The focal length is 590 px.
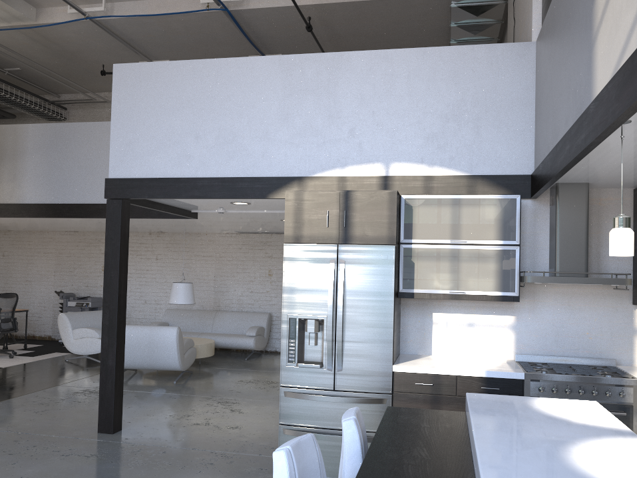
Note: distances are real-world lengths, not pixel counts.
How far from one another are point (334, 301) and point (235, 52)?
266 inches

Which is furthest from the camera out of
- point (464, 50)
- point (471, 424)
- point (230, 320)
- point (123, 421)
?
point (230, 320)

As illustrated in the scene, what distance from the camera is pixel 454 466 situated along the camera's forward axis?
2089 millimetres

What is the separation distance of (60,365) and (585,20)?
28.8 ft

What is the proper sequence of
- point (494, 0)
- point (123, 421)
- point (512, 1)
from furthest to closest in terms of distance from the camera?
point (494, 0)
point (512, 1)
point (123, 421)

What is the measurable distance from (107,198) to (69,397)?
9.21 ft

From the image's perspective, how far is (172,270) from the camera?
1179 cm

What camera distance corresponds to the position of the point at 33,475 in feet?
14.2

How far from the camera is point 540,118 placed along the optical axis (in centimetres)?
457

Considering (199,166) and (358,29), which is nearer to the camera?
(199,166)

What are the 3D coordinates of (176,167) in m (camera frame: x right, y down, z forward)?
(-1.31, -0.66, 5.49)

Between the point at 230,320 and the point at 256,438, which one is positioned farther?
the point at 230,320

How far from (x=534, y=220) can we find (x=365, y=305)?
1.62 meters

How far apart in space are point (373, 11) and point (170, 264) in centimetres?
632

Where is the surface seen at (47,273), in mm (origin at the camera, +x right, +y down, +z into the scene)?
(-5685, 721, 12386)

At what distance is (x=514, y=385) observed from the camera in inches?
163

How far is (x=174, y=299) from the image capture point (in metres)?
9.49

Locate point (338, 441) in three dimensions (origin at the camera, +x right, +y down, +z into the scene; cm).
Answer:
(15, 148, 428)

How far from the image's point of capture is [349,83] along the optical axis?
17.0ft

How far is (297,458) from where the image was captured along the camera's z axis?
205cm

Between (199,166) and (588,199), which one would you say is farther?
(199,166)

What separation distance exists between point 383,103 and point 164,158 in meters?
2.07

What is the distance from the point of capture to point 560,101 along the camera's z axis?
148 inches
